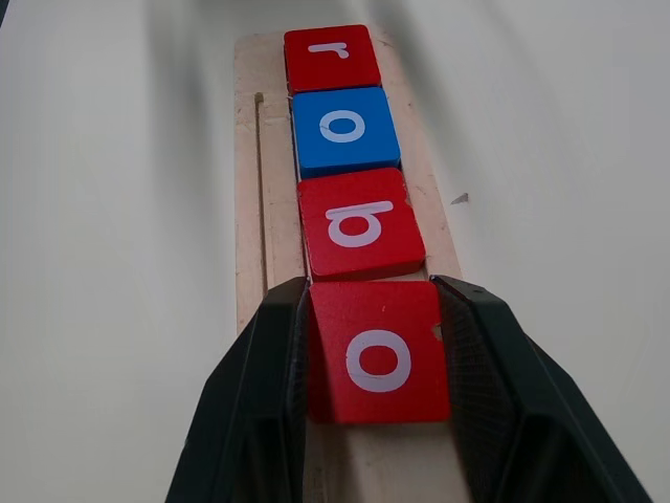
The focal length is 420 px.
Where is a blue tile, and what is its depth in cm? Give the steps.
Position in the image: (345, 131)
Opposite edges: (296, 137), (392, 124)
Size in the image = sqrt((392 - 296)**2 + (137 - 124)**2) = 97 px
Real size ~ 2.9 cm
Distance from the camera = focal length * real size / size in the image = 420 * 2.9 / 97 = 12.6 cm
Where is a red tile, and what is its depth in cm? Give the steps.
Position in the image: (378, 362)
Opposite edges: (378, 282), (378, 422)
Size in the image = 422 - 282 = 140 px
Real size ~ 2.9 cm
Distance from the camera = focal length * real size / size in the image = 420 * 2.9 / 140 = 8.7 cm
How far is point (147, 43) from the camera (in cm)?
16.7
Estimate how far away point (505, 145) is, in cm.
13.9
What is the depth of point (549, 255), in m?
0.120
